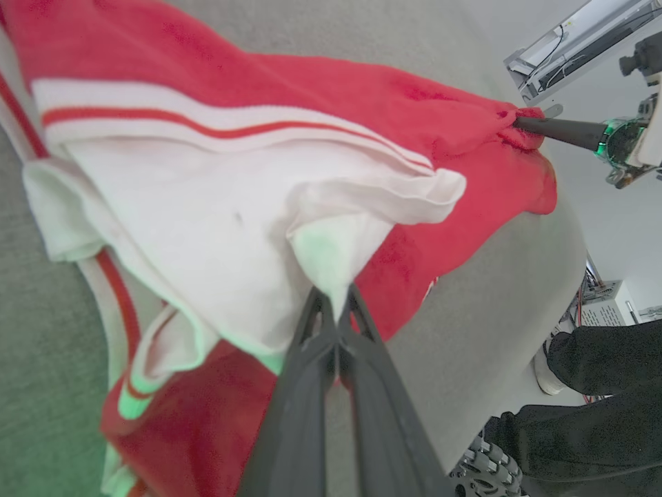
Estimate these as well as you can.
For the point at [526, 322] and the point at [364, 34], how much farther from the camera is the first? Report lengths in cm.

3.9 cm

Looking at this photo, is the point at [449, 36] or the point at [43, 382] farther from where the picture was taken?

The point at [449, 36]

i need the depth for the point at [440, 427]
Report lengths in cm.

19.1 cm

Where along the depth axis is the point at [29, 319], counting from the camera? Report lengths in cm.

9.5 cm

